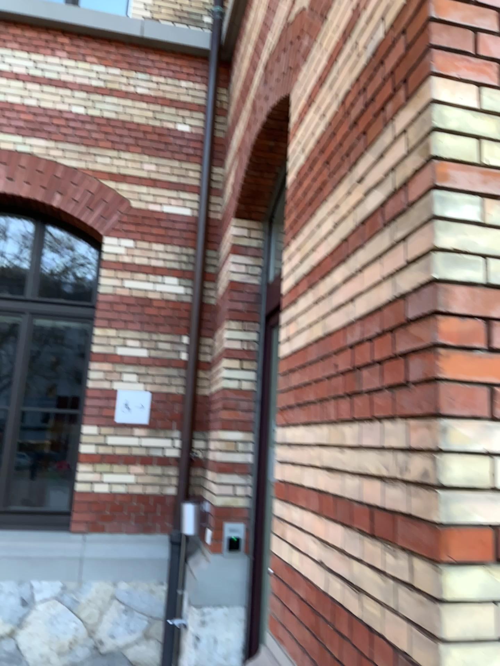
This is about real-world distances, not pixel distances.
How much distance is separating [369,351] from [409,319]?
0.68 feet

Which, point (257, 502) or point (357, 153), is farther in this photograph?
point (257, 502)

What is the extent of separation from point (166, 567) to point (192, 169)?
326cm

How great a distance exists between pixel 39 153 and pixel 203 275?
5.59 ft

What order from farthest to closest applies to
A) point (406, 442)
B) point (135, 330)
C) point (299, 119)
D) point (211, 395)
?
point (135, 330) → point (211, 395) → point (299, 119) → point (406, 442)

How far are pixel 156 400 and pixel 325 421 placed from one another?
2.90 metres

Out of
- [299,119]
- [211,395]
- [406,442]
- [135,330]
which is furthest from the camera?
[135,330]

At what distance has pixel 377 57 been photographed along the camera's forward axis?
62.7 inches

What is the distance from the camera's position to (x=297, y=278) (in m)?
2.23

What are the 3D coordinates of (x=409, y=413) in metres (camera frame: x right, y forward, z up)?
(0.36, 1.24, -0.20)

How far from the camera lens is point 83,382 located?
455 centimetres

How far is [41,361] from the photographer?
459 cm

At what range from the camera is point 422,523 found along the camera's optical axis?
115 cm

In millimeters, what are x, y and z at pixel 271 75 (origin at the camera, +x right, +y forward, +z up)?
(124, 3168, 1427)

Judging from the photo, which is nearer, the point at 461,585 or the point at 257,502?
the point at 461,585

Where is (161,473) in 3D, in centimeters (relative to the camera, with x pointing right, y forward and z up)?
(-68, 435, -116)

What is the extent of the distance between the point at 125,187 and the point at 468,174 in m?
3.91

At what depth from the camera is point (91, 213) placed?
15.3 ft

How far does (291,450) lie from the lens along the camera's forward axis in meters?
2.02

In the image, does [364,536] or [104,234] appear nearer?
[364,536]

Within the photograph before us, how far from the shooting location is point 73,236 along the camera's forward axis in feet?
15.6

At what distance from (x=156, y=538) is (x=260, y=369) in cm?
153

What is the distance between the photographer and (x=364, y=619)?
1.35m
